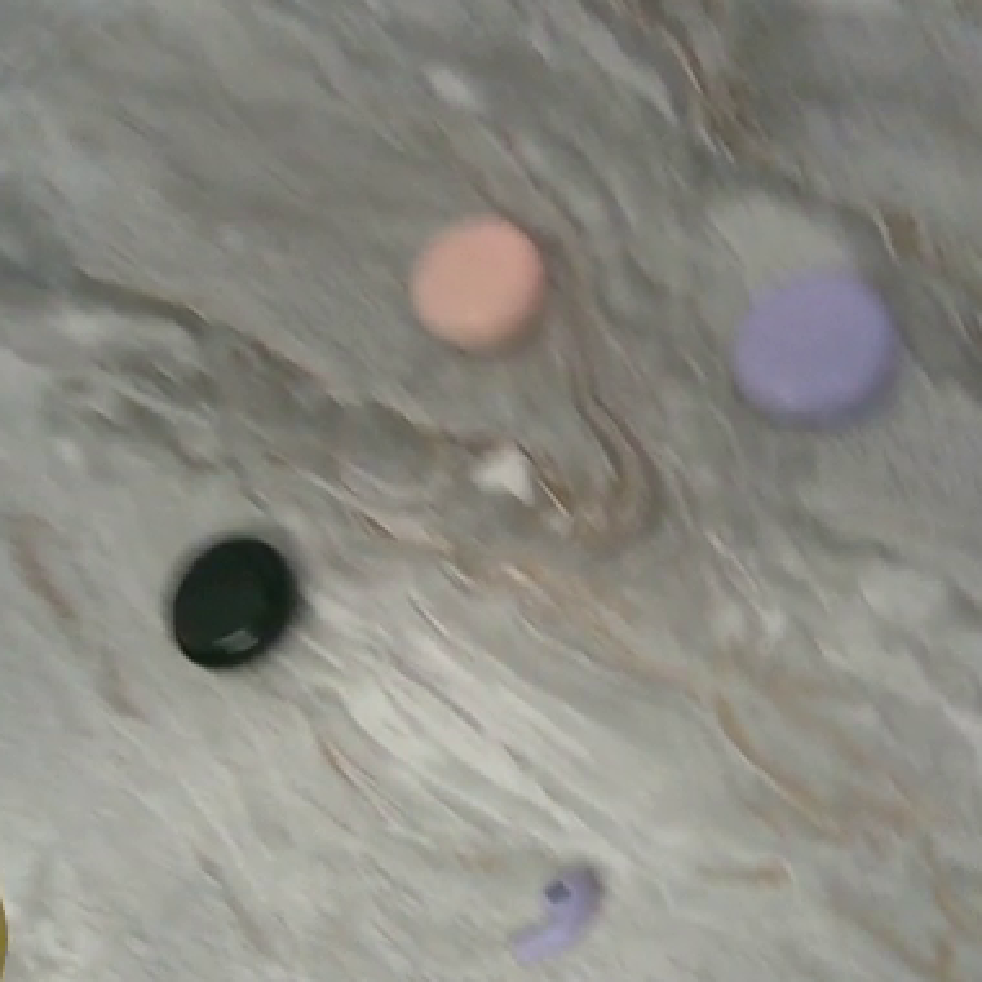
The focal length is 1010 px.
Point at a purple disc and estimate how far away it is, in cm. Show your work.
Pixel: (817, 347)
Endpoints: (735, 347), (898, 347)
Size in pixels = 898 − 735 = 163 px
Physical size ≈ 4.8 cm
Distance from the camera = focal length × physical size ÷ size in pixels = 1010 × 4.8 ÷ 163 = 29.7 cm
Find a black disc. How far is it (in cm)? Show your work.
Pixel: (236, 593)
Endpoints: (233, 538), (233, 665)
Size in pixels = 665 − 538 = 127 px
Physical size ≈ 4.5 cm
Distance from the camera = focal length × physical size ÷ size in pixels = 1010 × 4.5 ÷ 127 = 35.8 cm
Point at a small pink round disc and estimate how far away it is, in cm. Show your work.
Pixel: (476, 277)
Endpoints: (478, 220), (478, 352)
Size in pixels = 352 − 220 = 132 px
Physical size ≈ 4.9 cm
Distance from the camera = focal length × physical size ÷ size in pixels = 1010 × 4.9 ÷ 132 = 37.5 cm
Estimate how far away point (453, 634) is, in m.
0.338
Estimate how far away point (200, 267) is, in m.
0.441
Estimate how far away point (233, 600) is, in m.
0.353
